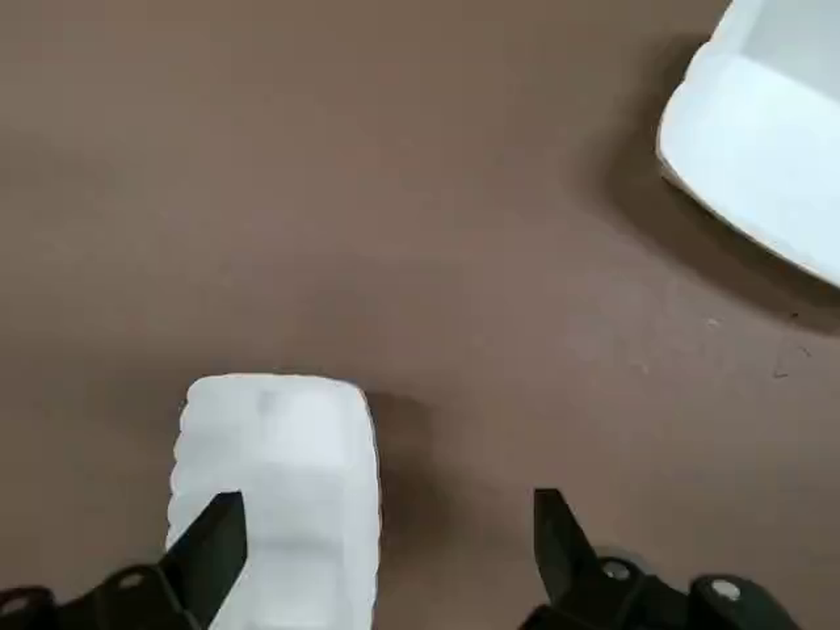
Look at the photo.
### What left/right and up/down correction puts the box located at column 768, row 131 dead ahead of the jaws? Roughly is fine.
It needs 171 mm to the right and 131 mm up.

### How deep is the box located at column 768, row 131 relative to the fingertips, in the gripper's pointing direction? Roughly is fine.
97 mm along the approach axis.

